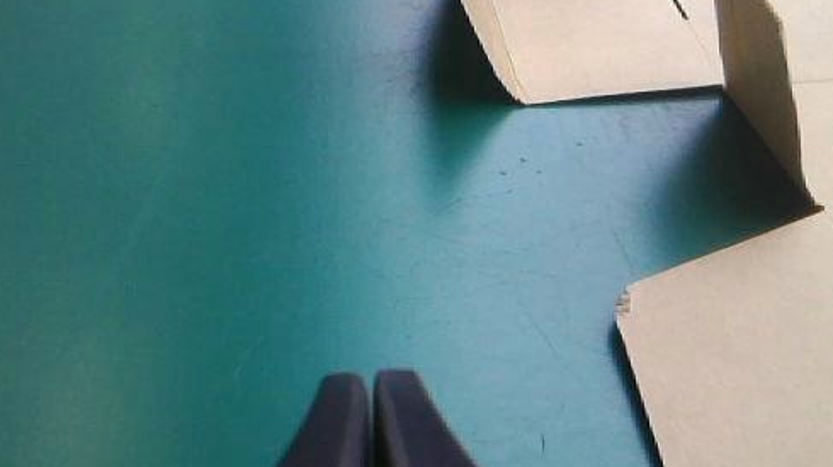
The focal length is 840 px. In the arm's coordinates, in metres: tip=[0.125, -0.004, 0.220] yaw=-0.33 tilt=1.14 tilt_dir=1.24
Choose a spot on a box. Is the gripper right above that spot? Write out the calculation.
Box: at (794, 423)
Going straight down, the gripper lands: below the image
Offset right in the image ≈ 0.147 m
Offset up in the image ≈ 0.089 m
Image right, in the arm's axes = (cos(yaw), sin(yaw)) = (cos(-0.33), sin(-0.33)) = (0.946, -0.324)
Image up, in the arm's axes = (-sin(yaw), cos(yaw)) = (0.324, 0.946)
Move = offset right × image right + offset up × image up = 0.147 × (0.946, -0.324) + 0.089 × (0.324, 0.946) = (0.168, 0.037) m
Target = tip + move = (0.125, -0.004) + (0.168, 0.037) = (0.293, 0.033) m
Distance to move = √(0.168² + 0.037²) = 0.172 m
Lined up (within 0.02 m)? 0.172 ≥ 0.02, so no
